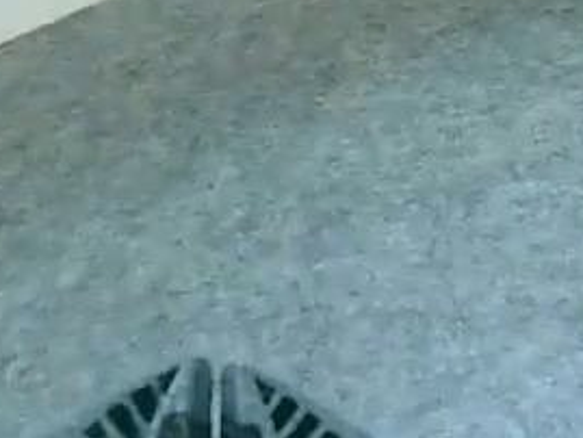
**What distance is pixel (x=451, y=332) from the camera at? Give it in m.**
~0.289 m.

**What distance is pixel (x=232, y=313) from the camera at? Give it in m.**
~0.308 m.

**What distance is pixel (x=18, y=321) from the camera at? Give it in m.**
~0.321 m.

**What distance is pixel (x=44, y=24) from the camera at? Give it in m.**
~0.410 m.

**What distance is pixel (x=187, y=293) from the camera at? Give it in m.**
~0.315 m.

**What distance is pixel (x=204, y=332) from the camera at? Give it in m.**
~0.305 m.

